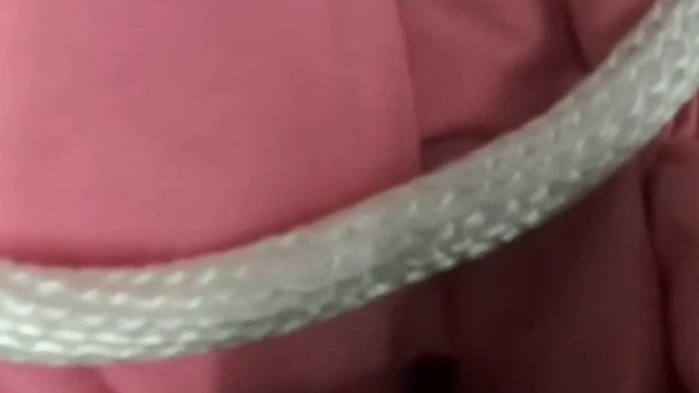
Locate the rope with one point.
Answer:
(103, 314)

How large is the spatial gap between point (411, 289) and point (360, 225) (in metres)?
0.016

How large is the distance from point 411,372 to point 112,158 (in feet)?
0.183

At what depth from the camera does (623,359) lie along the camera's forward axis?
142 millimetres

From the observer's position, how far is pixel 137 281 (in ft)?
0.481

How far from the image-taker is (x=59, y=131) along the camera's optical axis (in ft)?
0.494

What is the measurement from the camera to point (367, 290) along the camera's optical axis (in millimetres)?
144

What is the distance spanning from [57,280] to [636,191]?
0.291ft

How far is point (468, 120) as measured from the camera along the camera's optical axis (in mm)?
152

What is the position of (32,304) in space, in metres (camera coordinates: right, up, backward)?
(-0.044, -0.016, -0.144)

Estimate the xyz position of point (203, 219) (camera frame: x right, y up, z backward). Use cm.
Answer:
(-2.2, -0.4, -15.2)

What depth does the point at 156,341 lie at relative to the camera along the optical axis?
145mm

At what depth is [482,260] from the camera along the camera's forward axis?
15.3cm

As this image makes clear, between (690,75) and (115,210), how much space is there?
0.091 meters

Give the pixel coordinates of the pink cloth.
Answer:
(280, 93)

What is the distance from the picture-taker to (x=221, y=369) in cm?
15.3
